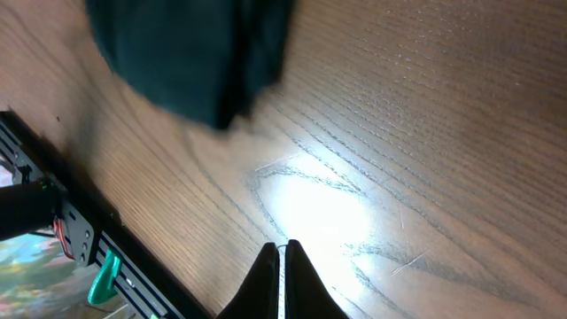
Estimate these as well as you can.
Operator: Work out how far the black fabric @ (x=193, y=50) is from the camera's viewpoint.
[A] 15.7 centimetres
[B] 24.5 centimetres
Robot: B
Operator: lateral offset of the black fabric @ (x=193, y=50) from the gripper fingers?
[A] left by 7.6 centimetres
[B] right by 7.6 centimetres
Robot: A
